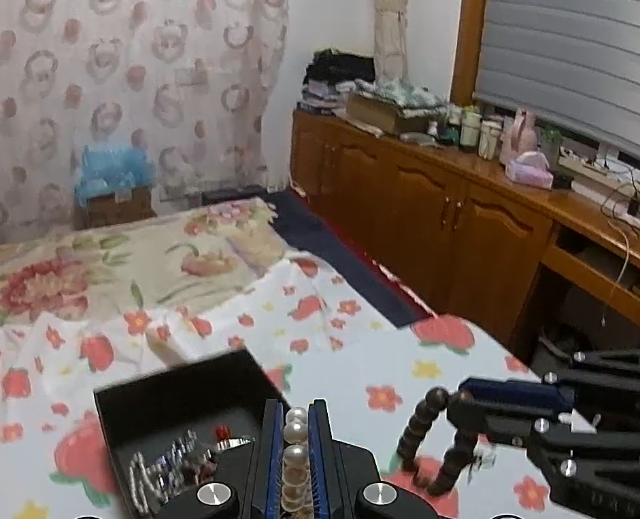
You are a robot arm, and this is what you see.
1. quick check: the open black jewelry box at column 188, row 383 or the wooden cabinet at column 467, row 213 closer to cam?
open black jewelry box
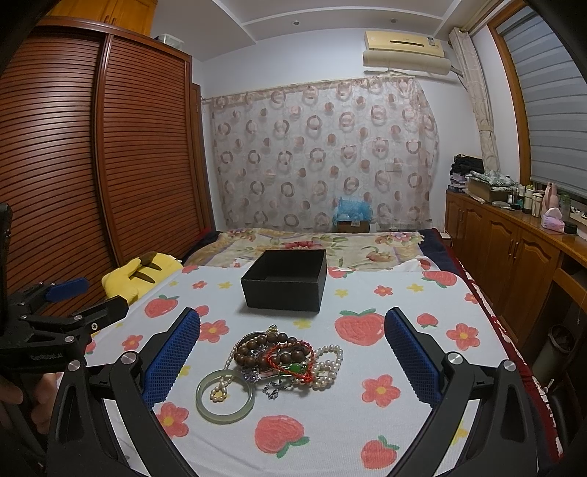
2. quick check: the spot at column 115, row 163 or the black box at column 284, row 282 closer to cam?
black box at column 284, row 282
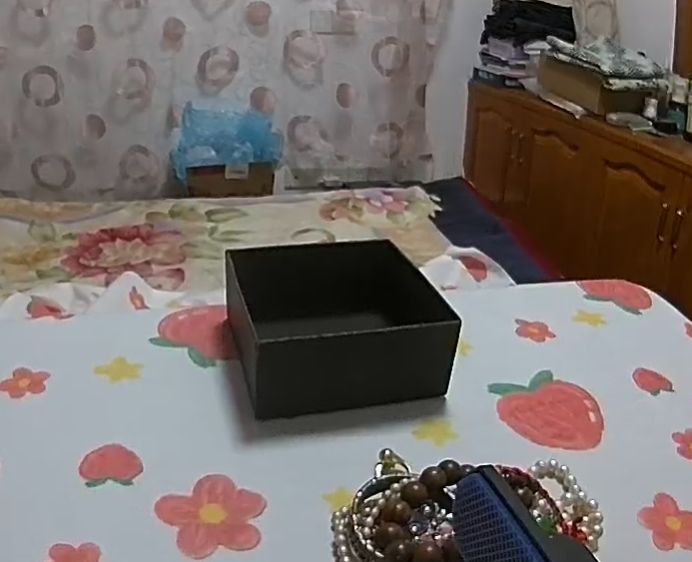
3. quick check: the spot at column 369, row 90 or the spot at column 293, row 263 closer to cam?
spot at column 293, row 263
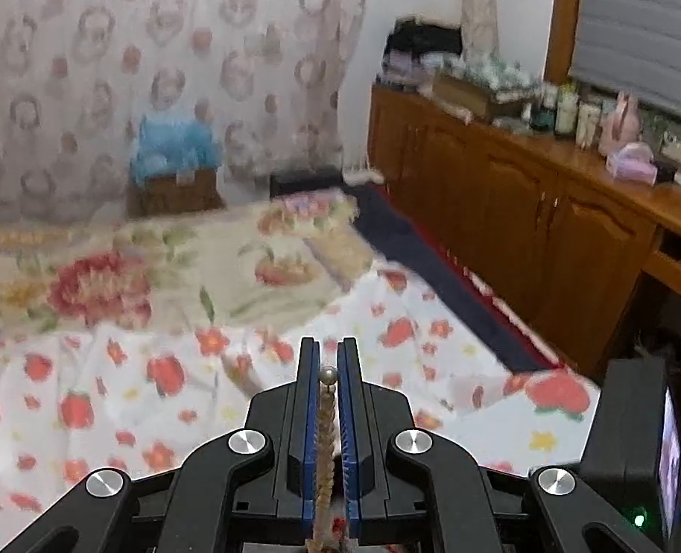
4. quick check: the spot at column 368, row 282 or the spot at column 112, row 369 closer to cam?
spot at column 112, row 369
